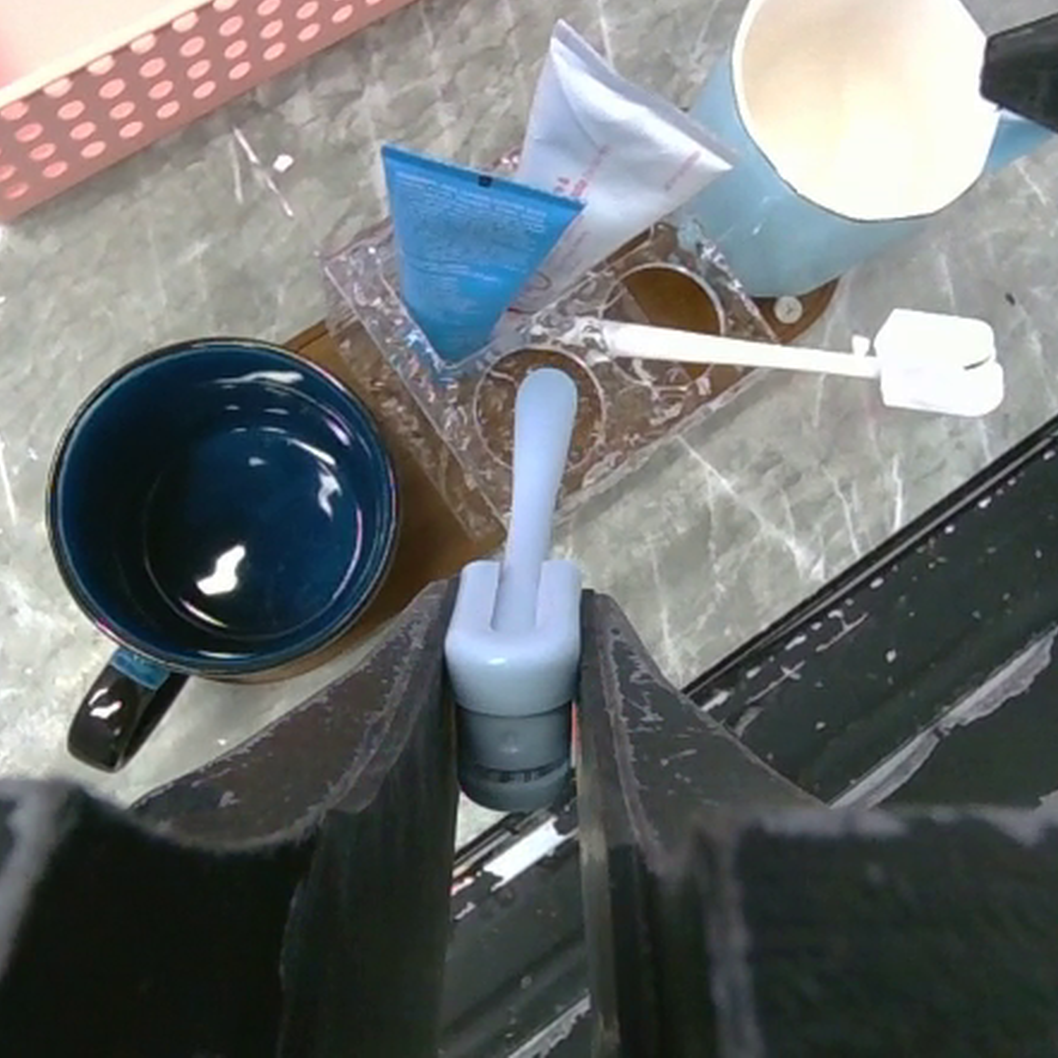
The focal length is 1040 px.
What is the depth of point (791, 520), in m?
0.419
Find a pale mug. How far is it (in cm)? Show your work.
Pixel: (858, 123)
Endpoints: (749, 3), (908, 234)
Size in the image = sqrt((908 - 749)^2 + (234 - 3)^2) = 280 px
Physical size: about 7.9 cm
Depth = focal length * physical size / size in the image = 1040 * 7.9 / 280 = 29.3 cm
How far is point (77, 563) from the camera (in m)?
0.262
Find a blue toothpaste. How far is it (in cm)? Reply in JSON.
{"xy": [477, 221], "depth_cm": 24.1}
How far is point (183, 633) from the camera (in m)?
0.304
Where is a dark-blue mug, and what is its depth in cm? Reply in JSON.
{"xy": [223, 472], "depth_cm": 34.3}
